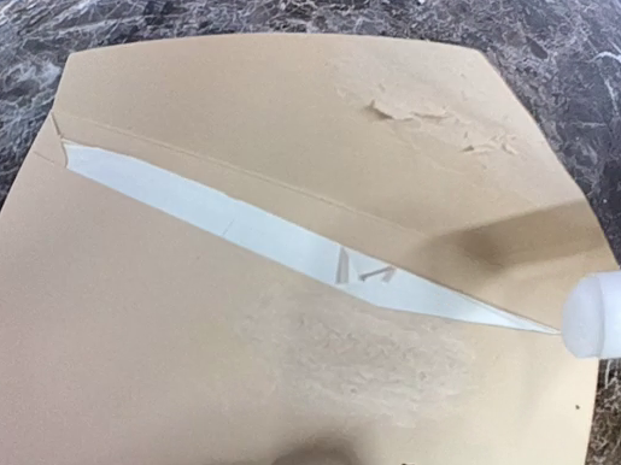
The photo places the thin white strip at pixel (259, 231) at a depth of 11.2 cm.
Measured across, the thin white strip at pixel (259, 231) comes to 1.2 cm.
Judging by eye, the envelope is 11.4 cm from the camera.
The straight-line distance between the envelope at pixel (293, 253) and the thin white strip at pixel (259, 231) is 1.1 cm.
